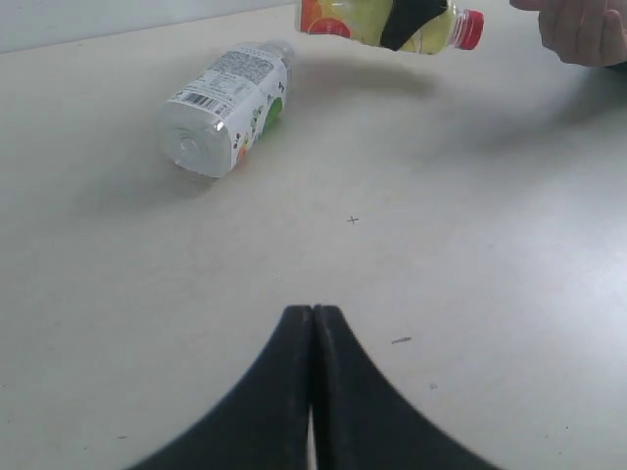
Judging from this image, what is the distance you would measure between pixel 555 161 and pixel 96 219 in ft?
1.306

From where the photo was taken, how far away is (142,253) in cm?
33.5

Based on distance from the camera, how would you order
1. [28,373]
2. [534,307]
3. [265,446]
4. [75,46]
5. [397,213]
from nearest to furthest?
[265,446]
[28,373]
[534,307]
[397,213]
[75,46]

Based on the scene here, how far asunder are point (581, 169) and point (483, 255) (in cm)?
16.3

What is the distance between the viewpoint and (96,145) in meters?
0.416

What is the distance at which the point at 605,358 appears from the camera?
0.302 meters

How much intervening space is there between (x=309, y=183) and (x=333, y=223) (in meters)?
0.049

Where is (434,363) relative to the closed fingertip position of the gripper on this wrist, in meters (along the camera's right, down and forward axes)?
(0.072, 0.058, 0.171)

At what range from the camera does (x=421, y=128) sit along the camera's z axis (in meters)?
0.472

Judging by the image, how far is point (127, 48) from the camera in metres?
0.544

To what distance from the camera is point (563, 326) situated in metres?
0.318

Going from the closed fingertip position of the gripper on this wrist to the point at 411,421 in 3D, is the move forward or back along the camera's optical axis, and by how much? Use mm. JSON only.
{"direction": "back", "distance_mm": 49}

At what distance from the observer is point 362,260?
344 millimetres

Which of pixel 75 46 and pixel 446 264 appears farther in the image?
pixel 75 46

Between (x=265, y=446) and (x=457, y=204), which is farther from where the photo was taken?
(x=457, y=204)

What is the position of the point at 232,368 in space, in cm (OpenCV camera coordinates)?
(-4.5, 8.9, 27.8)

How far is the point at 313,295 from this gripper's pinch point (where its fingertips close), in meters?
0.201

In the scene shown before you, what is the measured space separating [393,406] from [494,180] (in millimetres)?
382

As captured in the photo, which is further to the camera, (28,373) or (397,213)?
(397,213)

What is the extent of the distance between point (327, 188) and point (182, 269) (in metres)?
0.136

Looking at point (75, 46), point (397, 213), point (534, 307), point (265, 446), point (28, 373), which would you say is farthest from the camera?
point (75, 46)

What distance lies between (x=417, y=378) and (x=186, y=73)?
0.389 meters

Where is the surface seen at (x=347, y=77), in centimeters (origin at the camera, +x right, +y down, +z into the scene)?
(4.0, -15.0, 53.5)

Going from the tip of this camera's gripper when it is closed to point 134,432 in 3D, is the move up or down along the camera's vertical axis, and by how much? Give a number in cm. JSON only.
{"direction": "down", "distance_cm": 8.1}

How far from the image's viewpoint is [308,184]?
15.72 inches

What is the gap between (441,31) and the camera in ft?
1.661

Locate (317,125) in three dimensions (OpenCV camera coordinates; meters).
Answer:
(0.006, -0.084, 0.463)
